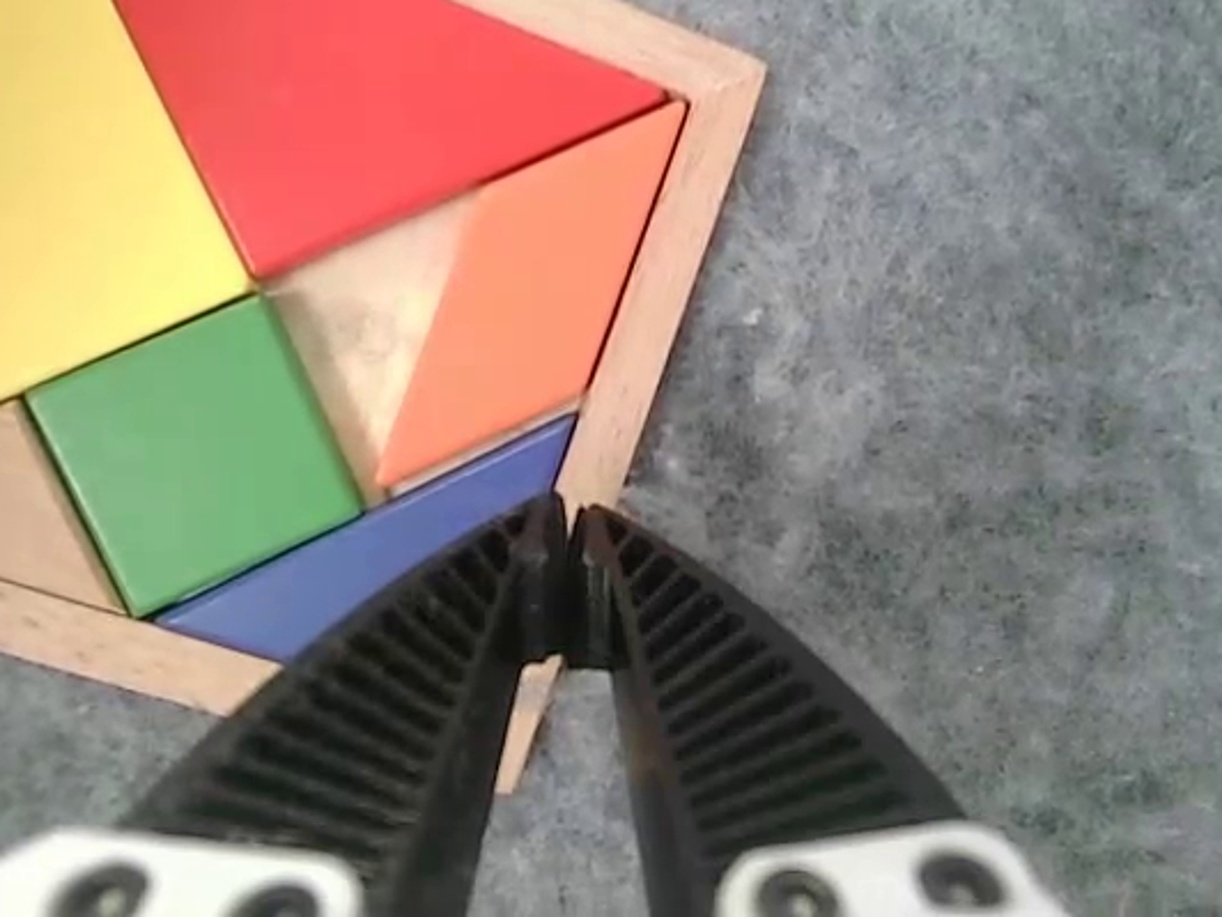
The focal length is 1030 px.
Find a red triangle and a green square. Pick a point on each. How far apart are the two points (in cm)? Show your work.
Red triangle: pixel (327, 70), depth ~ 15.3 cm
Green square: pixel (189, 447), depth ~ 15.0 cm
Gap in the image plane ~ 5.8 cm
Depth gap = 15.3 - 15.0 = 0.3 cm
Distance = sqrt(gap in the image plane**2 + depth gap**2) = sqrt(5.8**2 + 0.3**2) = 5.8 cm
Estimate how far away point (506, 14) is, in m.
0.158
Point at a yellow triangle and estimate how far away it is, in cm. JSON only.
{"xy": [37, 228], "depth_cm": 14.6}
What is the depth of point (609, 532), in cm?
12.8
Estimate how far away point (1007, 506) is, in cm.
17.9
